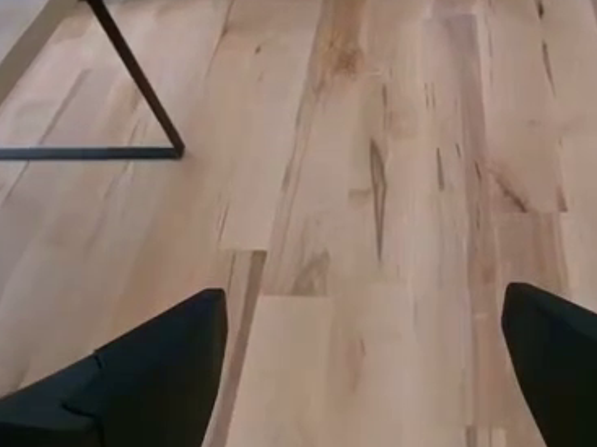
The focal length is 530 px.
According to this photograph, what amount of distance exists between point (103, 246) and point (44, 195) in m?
0.08

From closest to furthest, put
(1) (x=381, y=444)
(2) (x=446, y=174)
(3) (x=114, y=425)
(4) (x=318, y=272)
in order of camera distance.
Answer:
(3) (x=114, y=425) < (1) (x=381, y=444) < (4) (x=318, y=272) < (2) (x=446, y=174)

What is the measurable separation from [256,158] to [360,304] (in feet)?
0.47

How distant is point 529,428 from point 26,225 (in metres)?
0.35

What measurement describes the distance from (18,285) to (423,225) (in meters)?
0.27

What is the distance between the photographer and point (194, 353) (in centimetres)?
8.7

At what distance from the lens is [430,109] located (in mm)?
374

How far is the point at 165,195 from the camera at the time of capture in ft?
1.24

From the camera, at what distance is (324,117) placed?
1.285ft

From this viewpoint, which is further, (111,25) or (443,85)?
(443,85)

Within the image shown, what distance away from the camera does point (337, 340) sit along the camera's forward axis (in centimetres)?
28.5

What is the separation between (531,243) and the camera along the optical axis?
0.29 metres

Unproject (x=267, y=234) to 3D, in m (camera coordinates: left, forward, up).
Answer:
(0.019, 0.337, -0.007)

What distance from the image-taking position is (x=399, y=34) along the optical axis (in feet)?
1.42

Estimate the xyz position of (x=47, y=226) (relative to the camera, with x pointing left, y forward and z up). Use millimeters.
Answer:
(179, 383, -2)

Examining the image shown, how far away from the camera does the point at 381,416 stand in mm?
256

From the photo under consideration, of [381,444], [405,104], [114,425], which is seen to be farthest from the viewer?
[405,104]

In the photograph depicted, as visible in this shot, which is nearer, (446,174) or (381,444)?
(381,444)

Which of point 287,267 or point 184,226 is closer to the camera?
point 287,267

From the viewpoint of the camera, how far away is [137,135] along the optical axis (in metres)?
0.42

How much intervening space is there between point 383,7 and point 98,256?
315 millimetres

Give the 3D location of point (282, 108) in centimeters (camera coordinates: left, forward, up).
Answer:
(1.2, 40.8, 8.9)

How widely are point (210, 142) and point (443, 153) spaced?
172 mm
